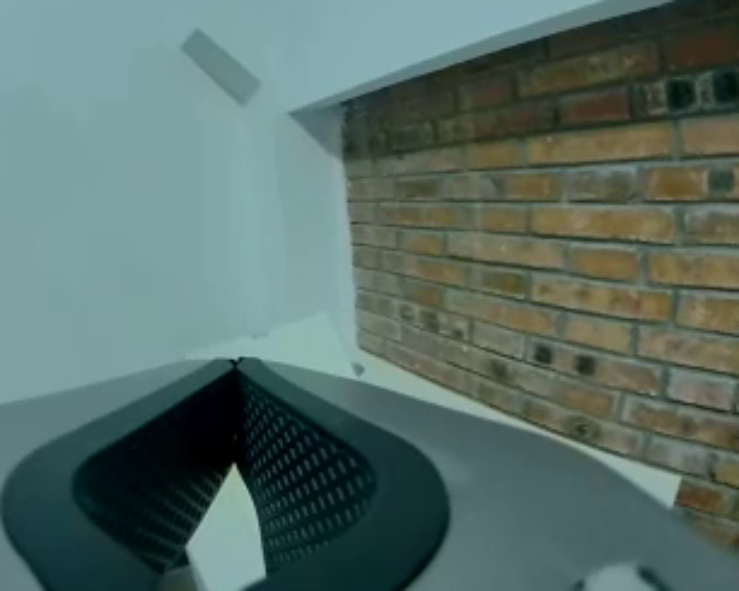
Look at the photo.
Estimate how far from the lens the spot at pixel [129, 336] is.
0.809 meters
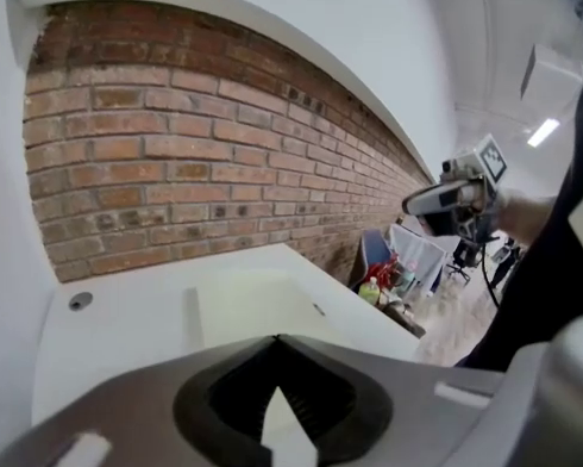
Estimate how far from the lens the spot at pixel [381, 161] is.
1.128 meters
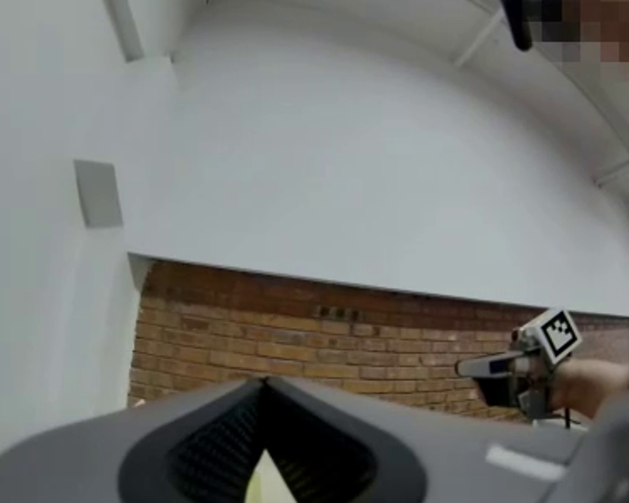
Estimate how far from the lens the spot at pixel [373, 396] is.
0.984 meters
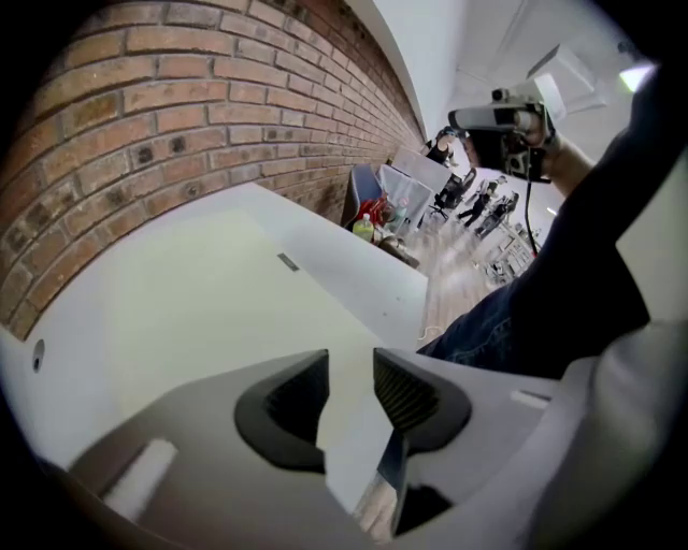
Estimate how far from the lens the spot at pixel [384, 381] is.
0.097 meters
